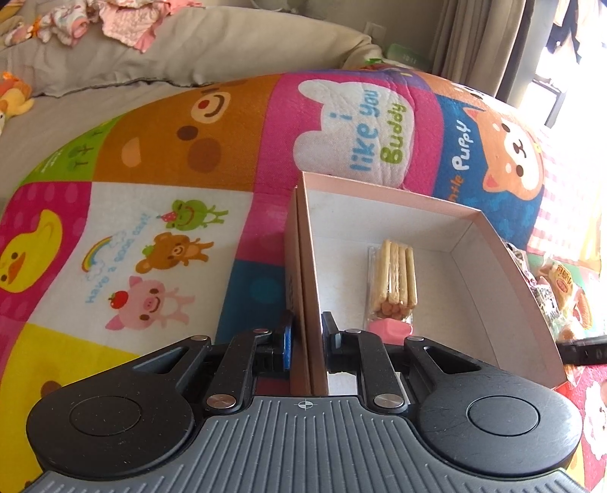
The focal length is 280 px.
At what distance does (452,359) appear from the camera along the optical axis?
0.256 ft

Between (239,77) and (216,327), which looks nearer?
(216,327)

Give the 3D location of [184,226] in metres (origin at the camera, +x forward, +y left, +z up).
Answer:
(0.267, 0.117, 0.024)

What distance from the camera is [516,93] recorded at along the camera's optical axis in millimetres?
519

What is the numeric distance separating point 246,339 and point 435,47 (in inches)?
40.61

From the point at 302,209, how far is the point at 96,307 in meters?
0.181

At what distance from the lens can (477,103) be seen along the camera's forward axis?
0.316 metres

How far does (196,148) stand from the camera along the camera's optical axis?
272 millimetres

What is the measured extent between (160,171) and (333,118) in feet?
0.630

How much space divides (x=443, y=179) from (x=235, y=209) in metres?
0.236

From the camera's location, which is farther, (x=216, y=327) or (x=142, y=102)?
(x=142, y=102)

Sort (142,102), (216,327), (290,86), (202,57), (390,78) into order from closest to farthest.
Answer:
1. (216,327)
2. (290,86)
3. (390,78)
4. (142,102)
5. (202,57)

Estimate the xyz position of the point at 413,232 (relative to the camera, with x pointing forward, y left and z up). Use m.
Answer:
(0.253, -0.103, 0.017)

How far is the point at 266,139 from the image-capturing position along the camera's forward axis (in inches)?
10.94

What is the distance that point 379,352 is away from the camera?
84 mm

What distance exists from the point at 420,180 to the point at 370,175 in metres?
0.060

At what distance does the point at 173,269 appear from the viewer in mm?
220

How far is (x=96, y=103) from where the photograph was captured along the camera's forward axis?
0.589 m

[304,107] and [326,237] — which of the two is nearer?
[326,237]

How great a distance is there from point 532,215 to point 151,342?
1.556 feet

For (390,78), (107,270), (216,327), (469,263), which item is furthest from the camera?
(390,78)

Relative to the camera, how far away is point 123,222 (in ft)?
0.876

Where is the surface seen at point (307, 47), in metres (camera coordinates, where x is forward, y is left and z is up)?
(0.687, -0.014, 0.595)
